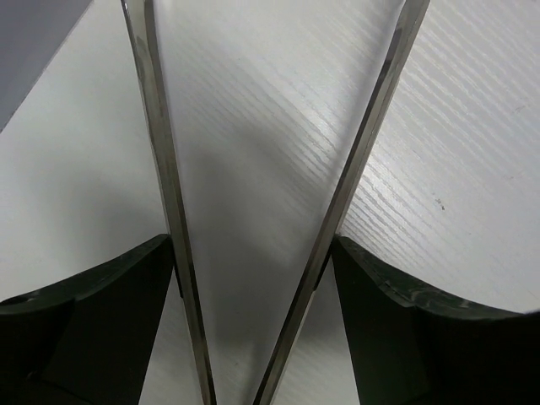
Relative to the camera, the spot at (340,373) sits at a depth of 6 in.
From where the picture was taken, the spot at (212,295) is about 6 in away.
The spot at (303,142) lies at roughly 6 in from the camera.
The spot at (243,233) appears at a camera distance of 6 in.
The z-distance from the camera to the spot at (125,211) is 6 in.
Relative to the camera, the spot at (316,307) sits at a depth of 6 in.
